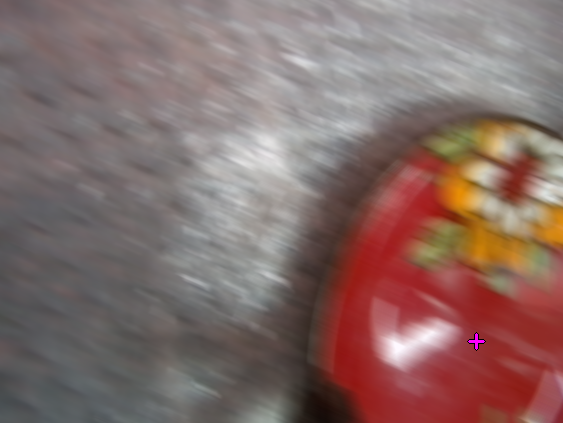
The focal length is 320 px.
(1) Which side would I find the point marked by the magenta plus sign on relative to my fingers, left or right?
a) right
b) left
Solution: a)
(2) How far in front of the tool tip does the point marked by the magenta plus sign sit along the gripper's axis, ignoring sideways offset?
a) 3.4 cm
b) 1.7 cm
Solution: a)
